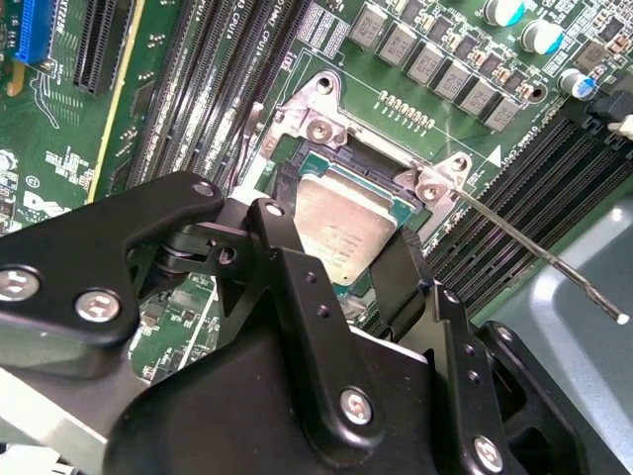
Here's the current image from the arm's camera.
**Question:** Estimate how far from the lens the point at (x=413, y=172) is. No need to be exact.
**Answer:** 14 cm

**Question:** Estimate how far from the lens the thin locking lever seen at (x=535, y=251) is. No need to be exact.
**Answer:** 10 cm

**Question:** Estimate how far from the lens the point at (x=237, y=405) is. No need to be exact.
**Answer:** 6 cm

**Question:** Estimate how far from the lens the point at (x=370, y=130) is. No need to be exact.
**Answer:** 14 cm

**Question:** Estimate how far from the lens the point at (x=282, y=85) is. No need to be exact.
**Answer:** 13 cm

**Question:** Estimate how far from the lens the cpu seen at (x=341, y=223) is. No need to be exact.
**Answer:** 15 cm

